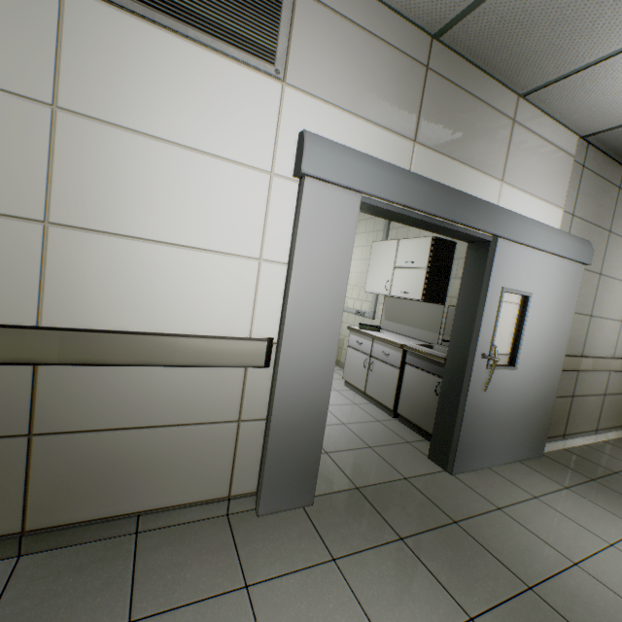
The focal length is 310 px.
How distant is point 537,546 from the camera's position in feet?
6.83

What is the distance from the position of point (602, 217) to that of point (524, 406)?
2.28 meters

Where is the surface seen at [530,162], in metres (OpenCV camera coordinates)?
(1.96, -1.32, 2.78)

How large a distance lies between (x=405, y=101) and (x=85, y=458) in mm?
2882

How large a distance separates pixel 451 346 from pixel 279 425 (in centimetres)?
184

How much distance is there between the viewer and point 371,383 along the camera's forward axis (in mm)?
4281

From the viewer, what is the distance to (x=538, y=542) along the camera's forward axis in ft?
6.95

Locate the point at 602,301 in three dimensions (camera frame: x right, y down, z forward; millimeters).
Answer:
(3460, -110, 3697)

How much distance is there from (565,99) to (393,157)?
1.69m

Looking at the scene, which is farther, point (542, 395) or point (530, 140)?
point (542, 395)

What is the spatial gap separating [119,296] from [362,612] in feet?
6.35

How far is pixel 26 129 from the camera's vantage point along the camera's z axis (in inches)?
52.2

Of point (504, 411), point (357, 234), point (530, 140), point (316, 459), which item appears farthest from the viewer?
point (357, 234)

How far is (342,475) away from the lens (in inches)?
100

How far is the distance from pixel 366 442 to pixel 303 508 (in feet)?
4.02

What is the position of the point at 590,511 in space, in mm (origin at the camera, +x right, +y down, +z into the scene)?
(2299, 1651, 2559)

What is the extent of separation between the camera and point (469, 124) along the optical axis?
7.89 feet

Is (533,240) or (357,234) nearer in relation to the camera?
(533,240)

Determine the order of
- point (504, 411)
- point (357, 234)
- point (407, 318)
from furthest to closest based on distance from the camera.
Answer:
point (357, 234) → point (407, 318) → point (504, 411)

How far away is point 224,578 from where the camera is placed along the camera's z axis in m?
1.55

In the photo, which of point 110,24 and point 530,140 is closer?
point 110,24

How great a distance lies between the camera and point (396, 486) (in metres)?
2.51

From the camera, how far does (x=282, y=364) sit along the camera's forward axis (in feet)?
6.26
